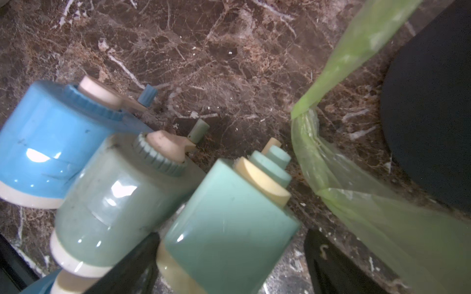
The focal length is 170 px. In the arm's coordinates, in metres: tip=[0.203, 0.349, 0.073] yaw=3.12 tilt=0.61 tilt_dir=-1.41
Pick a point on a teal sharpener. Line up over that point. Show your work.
Teal sharpener: pixel (229, 203)
Going straight down, the gripper lands at: (235, 240)
Gap right in the image ≈ 0.000 m
Gap up in the image ≈ 0.023 m
Image right, in the arm's axes = (cos(yaw), sin(yaw)) = (cos(3.12), sin(3.12)) = (-1.000, 0.022)
Image up, in the arm's axes = (-sin(yaw), cos(yaw)) = (-0.022, -1.000)
Move = gap right × image right + gap up × image up = 0.000 × (-1.000, 0.022) + 0.023 × (-0.022, -1.000) = (-0.001, -0.023) m
New position = tip + move = (0.203, 0.349) + (-0.001, -0.023) = (0.202, 0.326) m
Distance to move = √((-0.001)² + (-0.023)²) = 0.023 m
Lined up before the move (within 0.02 m)? 0.023 ≥ 0.02, so no
